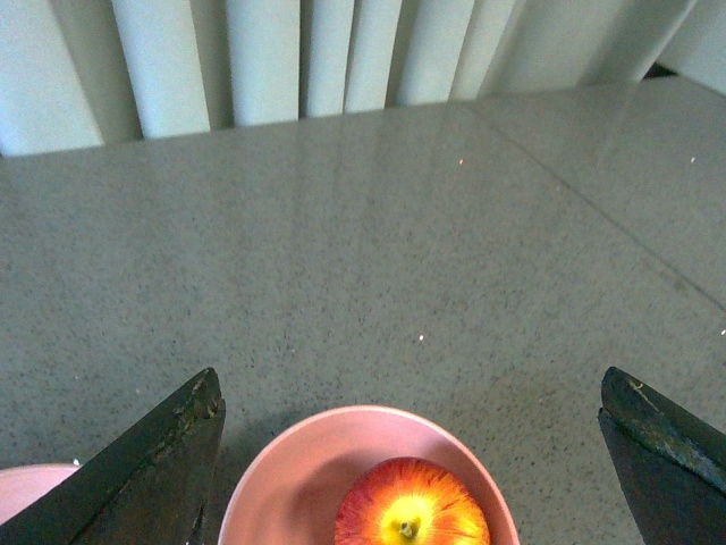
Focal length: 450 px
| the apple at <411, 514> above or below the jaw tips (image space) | Below. |
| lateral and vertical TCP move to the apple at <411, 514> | Right 11 millimetres, down 110 millimetres. |
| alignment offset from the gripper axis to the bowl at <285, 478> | Left 48 millimetres, down 133 millimetres. |
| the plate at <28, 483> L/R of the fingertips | Left. |
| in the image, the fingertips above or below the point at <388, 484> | Above. |
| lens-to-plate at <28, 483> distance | 216 millimetres. |
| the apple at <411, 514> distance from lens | 188 millimetres. |
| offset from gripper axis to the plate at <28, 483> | Left 169 millimetres, down 124 millimetres. |
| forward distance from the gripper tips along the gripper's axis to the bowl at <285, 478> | 70 millimetres. |
